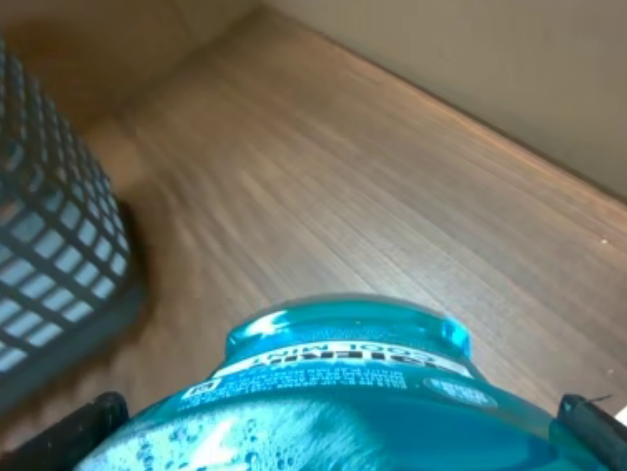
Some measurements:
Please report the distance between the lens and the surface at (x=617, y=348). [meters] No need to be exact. Looks like 0.32 m.
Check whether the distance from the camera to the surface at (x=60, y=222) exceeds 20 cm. Yes.
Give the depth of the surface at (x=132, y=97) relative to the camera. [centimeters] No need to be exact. The camera is 80 cm from the surface at (x=132, y=97).
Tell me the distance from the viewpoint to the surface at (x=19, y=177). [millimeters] Maybe 384 mm.
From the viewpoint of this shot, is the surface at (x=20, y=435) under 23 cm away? No.
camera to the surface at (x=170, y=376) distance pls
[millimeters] It's about 452 mm away.
